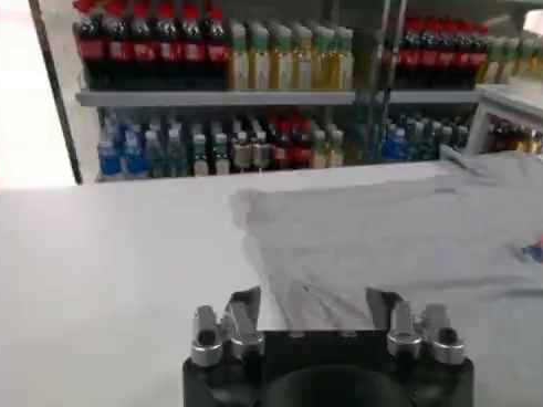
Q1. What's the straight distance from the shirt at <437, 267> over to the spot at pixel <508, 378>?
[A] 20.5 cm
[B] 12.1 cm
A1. [B] 12.1 cm

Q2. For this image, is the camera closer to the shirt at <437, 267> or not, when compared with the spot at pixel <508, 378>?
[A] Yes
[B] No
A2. [B] No

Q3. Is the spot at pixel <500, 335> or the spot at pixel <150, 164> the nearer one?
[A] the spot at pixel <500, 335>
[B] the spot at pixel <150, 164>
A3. [A] the spot at pixel <500, 335>

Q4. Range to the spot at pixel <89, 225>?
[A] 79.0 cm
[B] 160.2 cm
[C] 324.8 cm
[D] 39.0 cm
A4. [D] 39.0 cm

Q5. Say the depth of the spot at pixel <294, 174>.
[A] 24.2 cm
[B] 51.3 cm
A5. [B] 51.3 cm

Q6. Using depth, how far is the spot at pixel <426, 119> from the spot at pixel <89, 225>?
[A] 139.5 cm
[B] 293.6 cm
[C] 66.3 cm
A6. [A] 139.5 cm

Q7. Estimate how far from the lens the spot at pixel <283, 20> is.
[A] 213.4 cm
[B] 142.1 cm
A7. [B] 142.1 cm

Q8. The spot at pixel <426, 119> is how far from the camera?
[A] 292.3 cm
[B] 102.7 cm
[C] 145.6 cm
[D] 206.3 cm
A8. [C] 145.6 cm

